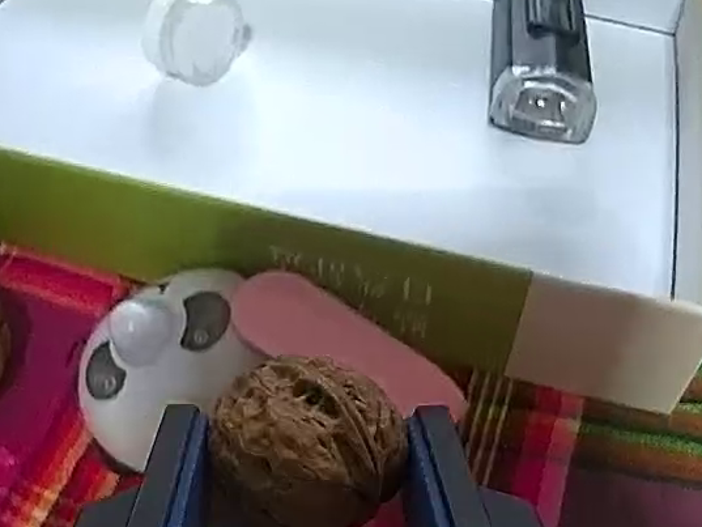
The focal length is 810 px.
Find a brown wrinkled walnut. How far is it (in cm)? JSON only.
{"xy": [309, 443], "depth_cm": 10.6}
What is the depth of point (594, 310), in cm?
13.9
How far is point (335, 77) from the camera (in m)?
0.23
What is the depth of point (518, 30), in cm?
21.2
